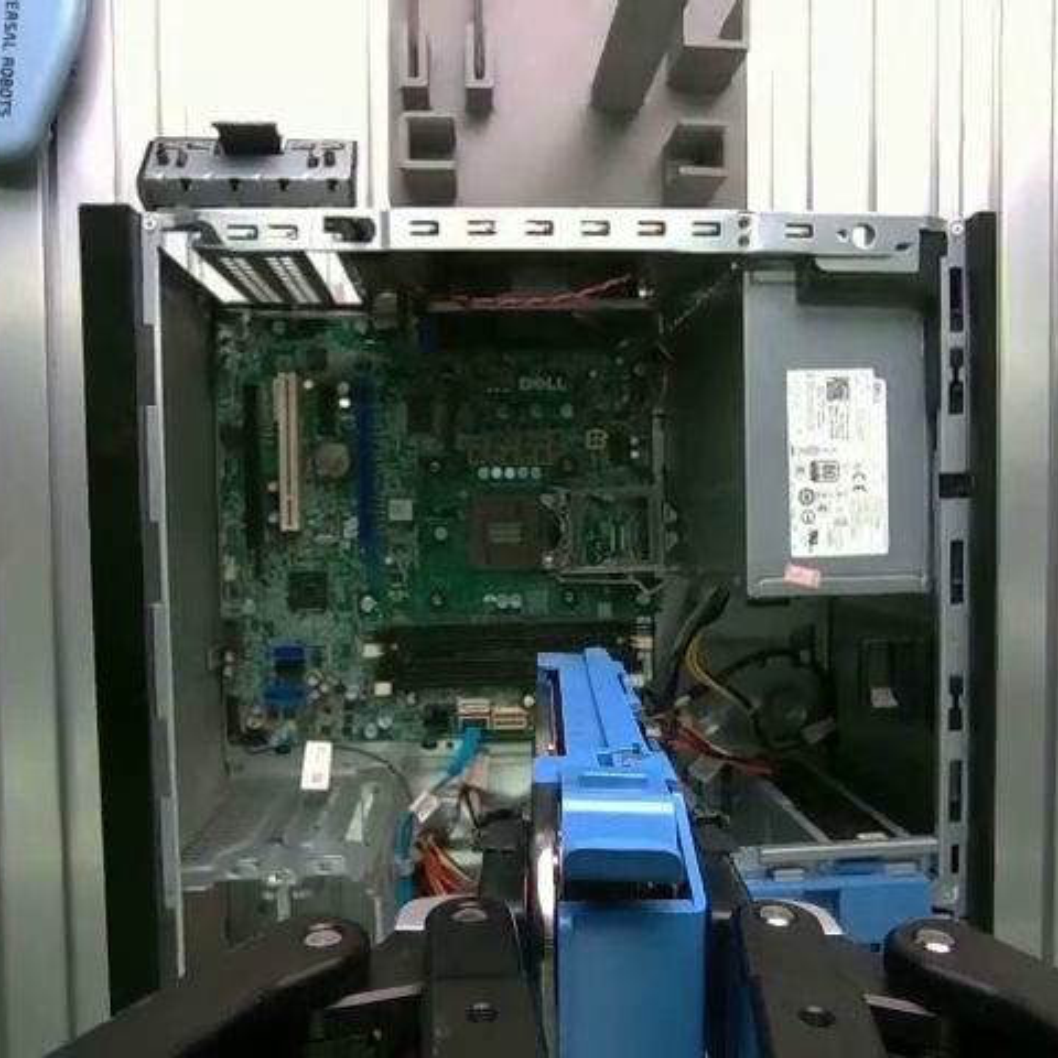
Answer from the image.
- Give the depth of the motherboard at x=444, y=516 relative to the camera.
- 0.486 m from the camera.
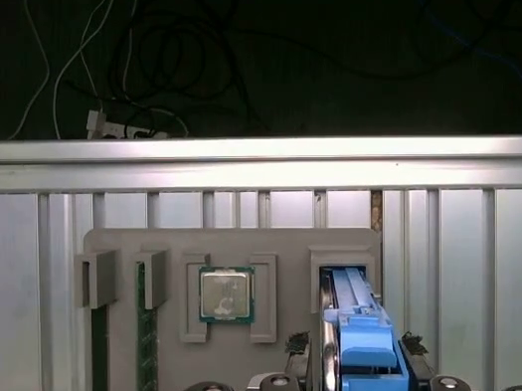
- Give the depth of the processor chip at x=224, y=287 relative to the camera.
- 0.257 m from the camera.
